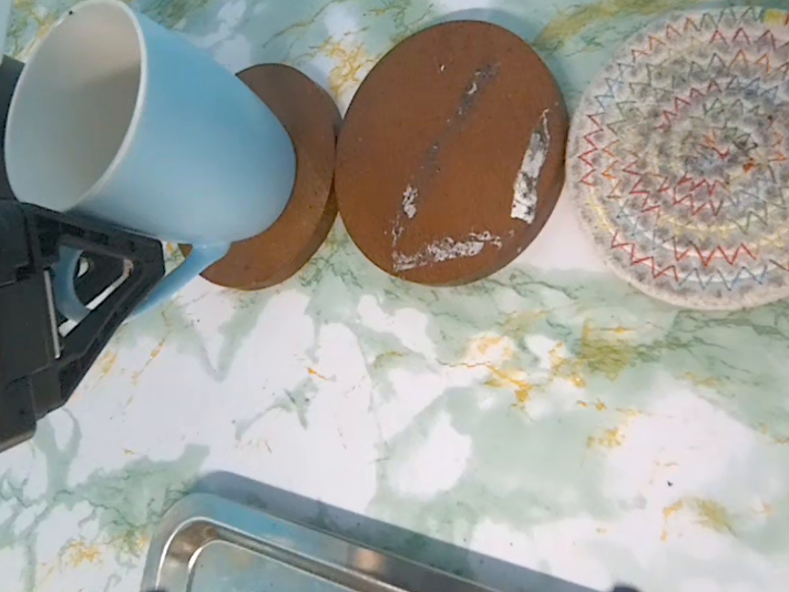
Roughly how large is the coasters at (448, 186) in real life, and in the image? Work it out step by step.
Actual size ≈ 10.9 cm
Endpoints: (440, 286), (462, 20)
Size in the image = √((462 − 440)² + (286 − 20)²) = 267 px
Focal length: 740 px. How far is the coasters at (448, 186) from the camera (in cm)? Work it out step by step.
Depth = focal length × actual size ÷ size in the image = 740 × 10.9 ÷ 267 = 30.2 cm
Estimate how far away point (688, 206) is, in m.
0.263
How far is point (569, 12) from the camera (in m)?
0.312
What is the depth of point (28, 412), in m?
0.229
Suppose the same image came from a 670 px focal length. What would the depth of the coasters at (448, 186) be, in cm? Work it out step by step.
Depth = focal length × actual size ÷ size in the image = 670 × 10.9 ÷ 267 = 27.4 cm
